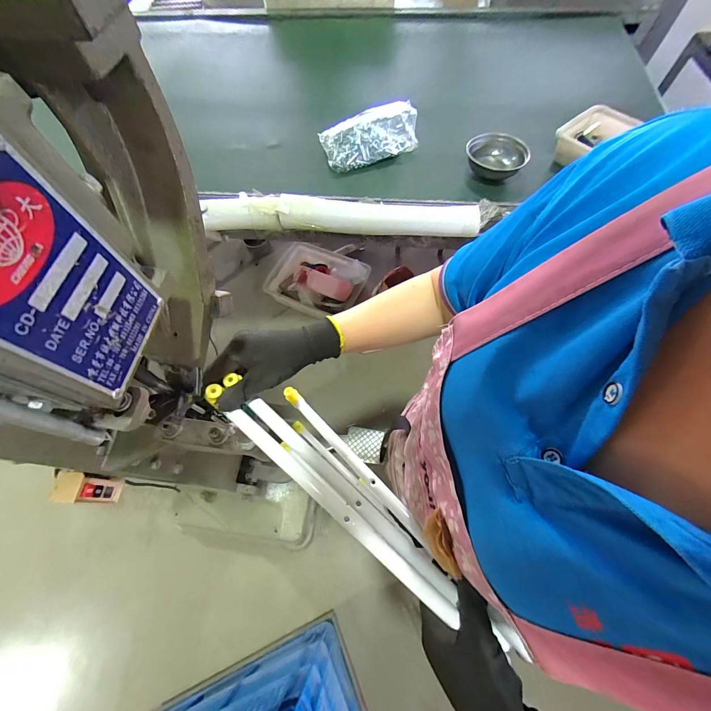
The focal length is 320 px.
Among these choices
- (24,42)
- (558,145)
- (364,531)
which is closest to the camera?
(24,42)

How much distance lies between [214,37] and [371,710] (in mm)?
2599

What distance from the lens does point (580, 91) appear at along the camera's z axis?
52.75 inches

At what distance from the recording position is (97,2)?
130mm

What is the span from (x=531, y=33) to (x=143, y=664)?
268.2cm

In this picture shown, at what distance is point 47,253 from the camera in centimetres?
14.2

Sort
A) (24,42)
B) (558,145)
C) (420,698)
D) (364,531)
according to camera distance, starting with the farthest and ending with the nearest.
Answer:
(420,698) → (558,145) → (364,531) → (24,42)

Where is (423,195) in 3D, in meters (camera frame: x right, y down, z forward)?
(0.200, -0.474, 0.958)

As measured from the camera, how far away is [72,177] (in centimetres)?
15.2

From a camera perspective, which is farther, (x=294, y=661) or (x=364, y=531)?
(x=294, y=661)

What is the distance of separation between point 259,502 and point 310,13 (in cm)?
220.0

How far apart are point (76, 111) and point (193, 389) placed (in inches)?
8.46

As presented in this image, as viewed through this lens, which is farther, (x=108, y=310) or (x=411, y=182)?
(x=411, y=182)

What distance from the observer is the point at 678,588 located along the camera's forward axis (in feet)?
0.461

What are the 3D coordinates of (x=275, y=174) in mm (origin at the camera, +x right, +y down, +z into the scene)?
(-244, -554, 991)

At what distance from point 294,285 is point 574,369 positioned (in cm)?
163.0

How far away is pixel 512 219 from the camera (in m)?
0.290

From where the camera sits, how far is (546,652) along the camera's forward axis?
18.7cm

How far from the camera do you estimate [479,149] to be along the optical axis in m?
0.896

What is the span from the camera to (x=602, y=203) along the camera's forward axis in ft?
0.650

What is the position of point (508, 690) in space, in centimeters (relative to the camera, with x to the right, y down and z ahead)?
(12.4, 27.1, 26.1)

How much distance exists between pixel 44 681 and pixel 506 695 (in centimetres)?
191.6

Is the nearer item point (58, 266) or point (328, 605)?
point (58, 266)
